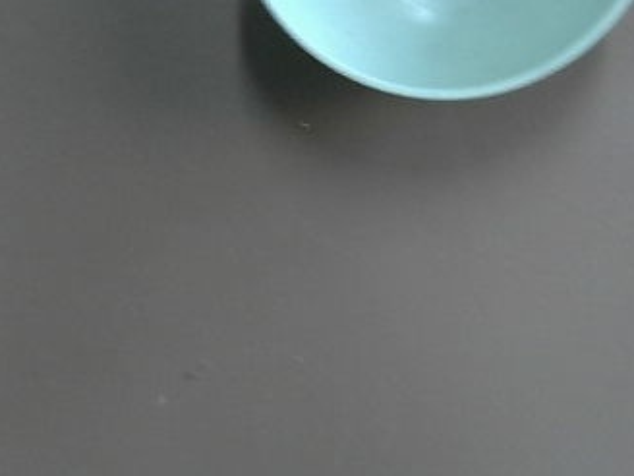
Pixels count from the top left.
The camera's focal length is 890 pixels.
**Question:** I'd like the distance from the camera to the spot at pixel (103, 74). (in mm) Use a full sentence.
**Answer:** The spot at pixel (103, 74) lies at roughly 343 mm from the camera.

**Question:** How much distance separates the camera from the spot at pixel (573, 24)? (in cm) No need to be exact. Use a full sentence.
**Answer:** From the lens, the spot at pixel (573, 24) is about 28 cm away.

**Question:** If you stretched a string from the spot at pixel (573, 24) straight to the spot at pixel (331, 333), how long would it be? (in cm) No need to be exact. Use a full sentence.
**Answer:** The segment joining the spot at pixel (573, 24) and the spot at pixel (331, 333) has a length of 14 cm.

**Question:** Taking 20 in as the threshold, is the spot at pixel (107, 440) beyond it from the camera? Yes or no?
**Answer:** No.

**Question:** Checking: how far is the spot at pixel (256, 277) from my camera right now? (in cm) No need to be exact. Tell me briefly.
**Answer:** The depth of the spot at pixel (256, 277) is 34 cm.

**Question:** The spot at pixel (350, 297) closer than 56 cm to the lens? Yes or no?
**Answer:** Yes.

